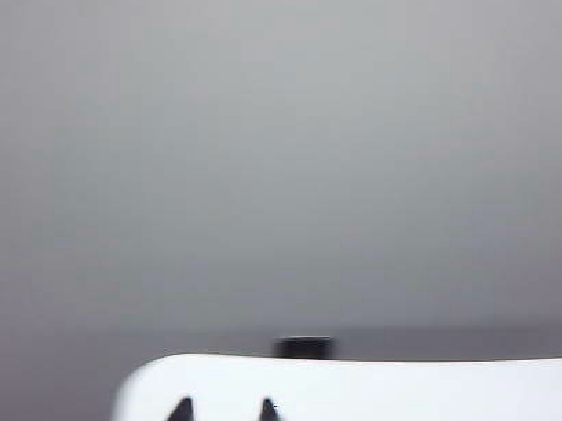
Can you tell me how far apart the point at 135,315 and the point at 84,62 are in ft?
1.297

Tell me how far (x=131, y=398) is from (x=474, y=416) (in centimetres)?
28.9

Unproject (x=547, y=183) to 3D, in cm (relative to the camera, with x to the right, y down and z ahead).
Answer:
(36.9, -3.8, 86.6)

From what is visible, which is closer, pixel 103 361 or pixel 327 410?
pixel 327 410

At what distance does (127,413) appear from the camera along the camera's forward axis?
524 mm

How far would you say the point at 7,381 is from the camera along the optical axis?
1.000 meters

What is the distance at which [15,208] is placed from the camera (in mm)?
843

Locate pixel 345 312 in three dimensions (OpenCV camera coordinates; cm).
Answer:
(9.8, 15.7, 96.9)

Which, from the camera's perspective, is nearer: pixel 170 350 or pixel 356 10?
pixel 356 10

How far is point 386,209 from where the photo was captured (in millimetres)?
872

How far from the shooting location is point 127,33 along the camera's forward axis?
0.723 meters

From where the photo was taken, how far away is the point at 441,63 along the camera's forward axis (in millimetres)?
762

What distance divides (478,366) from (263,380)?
20.0 centimetres

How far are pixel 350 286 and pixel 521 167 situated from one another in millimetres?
298

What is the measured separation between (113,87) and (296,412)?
445mm

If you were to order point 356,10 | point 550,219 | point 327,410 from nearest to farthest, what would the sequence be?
point 327,410, point 356,10, point 550,219

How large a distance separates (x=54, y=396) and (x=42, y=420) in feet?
0.182

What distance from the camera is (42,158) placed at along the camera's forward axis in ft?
2.643

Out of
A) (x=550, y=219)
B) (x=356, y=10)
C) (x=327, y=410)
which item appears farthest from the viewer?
(x=550, y=219)

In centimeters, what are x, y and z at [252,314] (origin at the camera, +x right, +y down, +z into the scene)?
(-4.3, 15.8, 96.2)

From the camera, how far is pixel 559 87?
0.789m

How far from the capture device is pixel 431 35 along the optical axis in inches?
29.21

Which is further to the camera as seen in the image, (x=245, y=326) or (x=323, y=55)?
(x=245, y=326)
